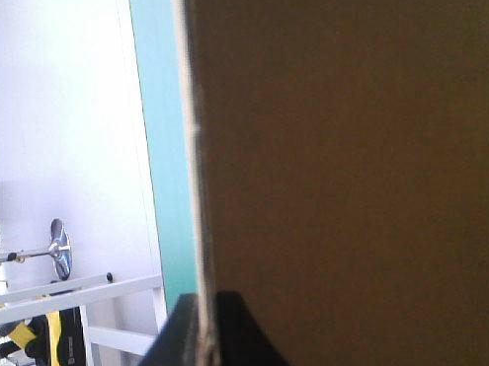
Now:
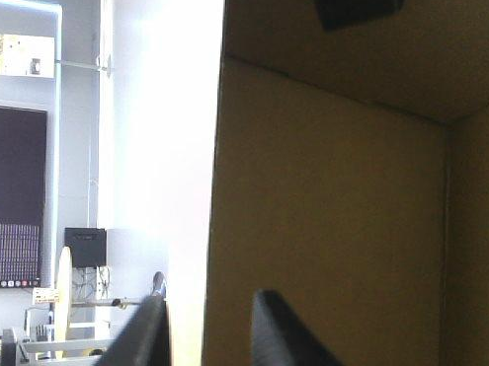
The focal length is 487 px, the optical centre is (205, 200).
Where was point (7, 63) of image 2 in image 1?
out of view
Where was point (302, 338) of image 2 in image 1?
on the gripper
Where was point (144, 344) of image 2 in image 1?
on the gripper
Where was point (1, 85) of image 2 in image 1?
out of view
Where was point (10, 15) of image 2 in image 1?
out of view
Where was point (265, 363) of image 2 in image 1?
on the gripper
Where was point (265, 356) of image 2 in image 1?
on the gripper
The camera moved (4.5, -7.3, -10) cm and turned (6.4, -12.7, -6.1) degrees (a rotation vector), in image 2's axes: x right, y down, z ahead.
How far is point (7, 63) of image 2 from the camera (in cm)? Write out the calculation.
Match in image 1: out of view, so can't triangulate
Depth by eye ~ 464.8 cm
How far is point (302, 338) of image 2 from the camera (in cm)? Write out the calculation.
Match in image 1: it moves with the camera, so can't triangulate
Depth by eye ~ 9.2 cm
